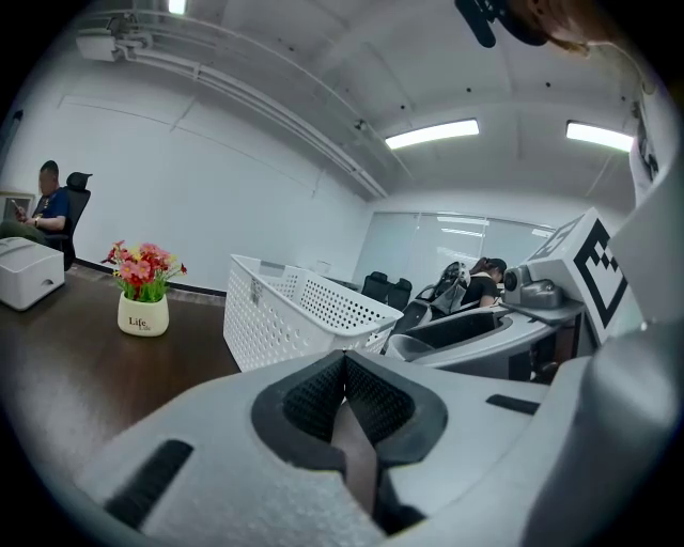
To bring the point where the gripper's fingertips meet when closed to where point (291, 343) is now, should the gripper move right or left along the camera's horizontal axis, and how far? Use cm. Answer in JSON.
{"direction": "left", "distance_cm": 6.7}

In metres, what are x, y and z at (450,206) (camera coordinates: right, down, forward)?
(1.775, -1.061, 2.213)

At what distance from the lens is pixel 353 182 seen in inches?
123.89

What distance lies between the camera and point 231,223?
1.997 metres

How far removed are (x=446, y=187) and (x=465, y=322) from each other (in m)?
3.124

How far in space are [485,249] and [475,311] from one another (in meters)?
2.517

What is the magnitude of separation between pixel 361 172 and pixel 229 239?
2.413m

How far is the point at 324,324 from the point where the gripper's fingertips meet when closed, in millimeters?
45

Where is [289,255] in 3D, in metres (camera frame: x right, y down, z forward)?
(-0.883, -0.275, 2.662)

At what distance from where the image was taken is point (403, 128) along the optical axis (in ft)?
6.748

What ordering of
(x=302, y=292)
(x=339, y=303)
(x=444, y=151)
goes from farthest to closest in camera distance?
(x=444, y=151) → (x=302, y=292) → (x=339, y=303)

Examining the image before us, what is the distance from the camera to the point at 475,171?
76.21 inches

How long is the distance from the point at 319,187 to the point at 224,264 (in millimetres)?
2036

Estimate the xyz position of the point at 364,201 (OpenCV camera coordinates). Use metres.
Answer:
(0.541, -1.595, 3.434)

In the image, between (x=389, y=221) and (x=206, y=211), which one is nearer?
(x=206, y=211)

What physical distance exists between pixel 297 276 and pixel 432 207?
110.80 inches

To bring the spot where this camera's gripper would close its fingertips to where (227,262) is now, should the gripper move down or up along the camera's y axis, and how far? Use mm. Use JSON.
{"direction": "up", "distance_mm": 196}

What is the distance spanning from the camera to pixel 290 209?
8.176 ft

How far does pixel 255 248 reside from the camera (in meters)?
2.301

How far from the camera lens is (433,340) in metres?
0.154

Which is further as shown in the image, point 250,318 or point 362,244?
point 362,244

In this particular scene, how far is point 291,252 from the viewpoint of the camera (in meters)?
2.669

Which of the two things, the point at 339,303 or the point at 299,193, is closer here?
the point at 339,303

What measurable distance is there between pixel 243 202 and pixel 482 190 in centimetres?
361.8

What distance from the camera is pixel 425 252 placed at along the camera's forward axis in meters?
2.424

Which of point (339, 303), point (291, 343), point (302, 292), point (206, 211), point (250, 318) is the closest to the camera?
point (291, 343)

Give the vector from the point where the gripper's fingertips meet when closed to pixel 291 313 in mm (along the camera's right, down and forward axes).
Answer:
(-66, -5, 70)
